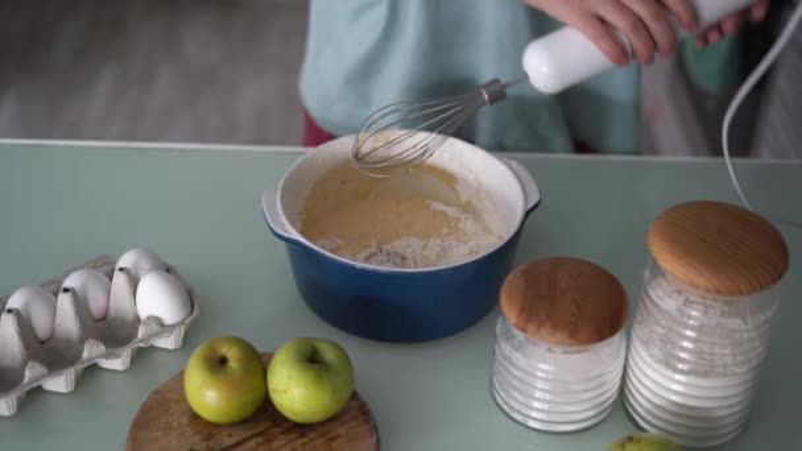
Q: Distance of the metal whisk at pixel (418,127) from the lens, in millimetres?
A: About 1312 mm
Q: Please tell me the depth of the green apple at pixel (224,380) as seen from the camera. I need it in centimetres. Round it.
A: About 106 cm
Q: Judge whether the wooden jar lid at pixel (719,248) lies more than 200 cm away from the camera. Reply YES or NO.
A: NO
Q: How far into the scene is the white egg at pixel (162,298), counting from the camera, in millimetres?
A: About 1141 mm
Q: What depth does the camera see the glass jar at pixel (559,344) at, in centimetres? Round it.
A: About 103 cm
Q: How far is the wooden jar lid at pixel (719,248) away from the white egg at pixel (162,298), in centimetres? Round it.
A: About 44 cm
